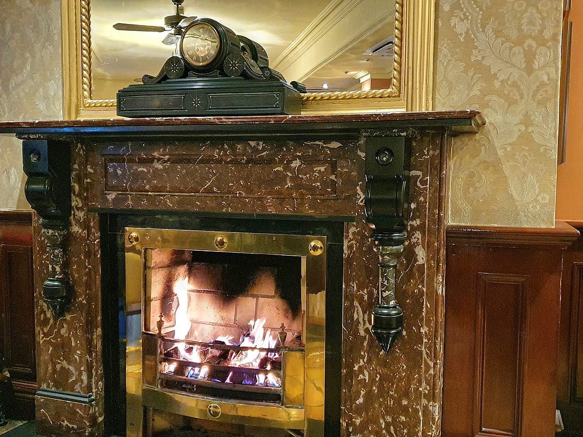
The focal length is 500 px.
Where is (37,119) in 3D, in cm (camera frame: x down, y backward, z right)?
(-42, -217, -109)

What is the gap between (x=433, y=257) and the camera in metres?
1.66

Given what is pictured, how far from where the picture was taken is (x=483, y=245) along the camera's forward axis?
173cm

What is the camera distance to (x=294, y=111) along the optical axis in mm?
1789

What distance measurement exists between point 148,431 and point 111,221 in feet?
2.86

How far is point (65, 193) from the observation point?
200 centimetres

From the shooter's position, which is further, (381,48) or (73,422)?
(73,422)

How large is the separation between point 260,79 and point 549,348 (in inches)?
53.3

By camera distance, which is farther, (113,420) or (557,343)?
(113,420)

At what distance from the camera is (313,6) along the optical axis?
183 cm

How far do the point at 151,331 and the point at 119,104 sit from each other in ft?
2.97

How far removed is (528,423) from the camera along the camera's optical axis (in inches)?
68.1

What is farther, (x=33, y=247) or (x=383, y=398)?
(x=33, y=247)

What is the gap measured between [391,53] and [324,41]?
249 millimetres

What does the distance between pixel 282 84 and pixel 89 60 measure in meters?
0.91

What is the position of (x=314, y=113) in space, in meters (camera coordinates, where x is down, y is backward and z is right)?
(-0.39, -1.86, 0.08)

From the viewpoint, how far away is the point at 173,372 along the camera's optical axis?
205 centimetres

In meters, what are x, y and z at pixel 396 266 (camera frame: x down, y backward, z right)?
(0.16, -1.66, 0.35)

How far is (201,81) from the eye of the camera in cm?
180

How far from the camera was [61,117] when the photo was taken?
2.12m

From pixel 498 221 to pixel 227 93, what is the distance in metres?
1.04
